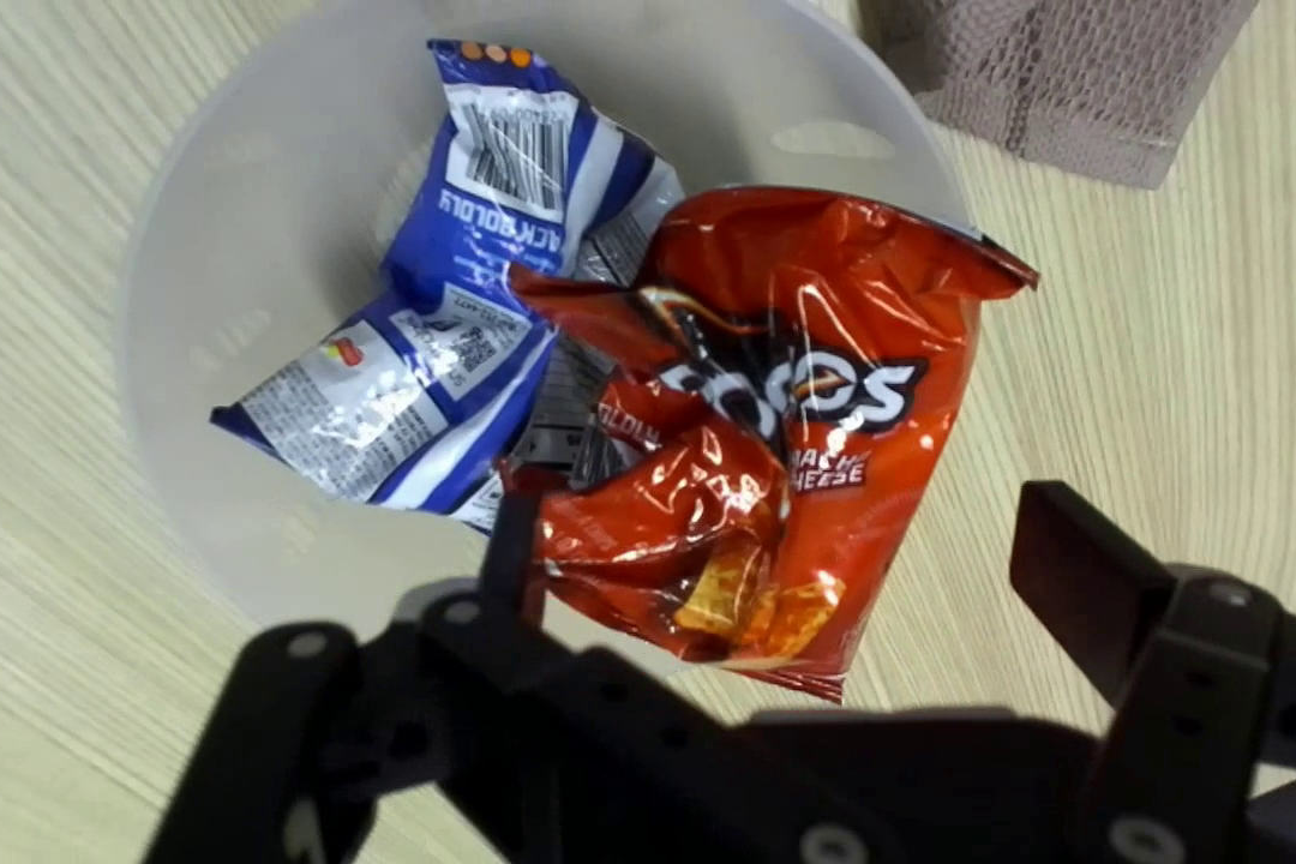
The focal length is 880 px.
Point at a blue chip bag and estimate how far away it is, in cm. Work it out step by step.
Position in the image: (391, 415)
Edges: (346, 498), (581, 96)
Apparent size = √((581 − 346)² + (498 − 96)²) = 466 px
True size ≈ 12.0 cm
Depth = focal length × true size ÷ apparent size = 880 × 12.0 ÷ 466 = 22.7 cm
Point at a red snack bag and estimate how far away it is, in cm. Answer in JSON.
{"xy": [785, 334], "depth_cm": 18.9}
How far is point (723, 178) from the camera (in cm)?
26.5
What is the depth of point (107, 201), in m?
0.247
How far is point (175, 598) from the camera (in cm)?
32.7
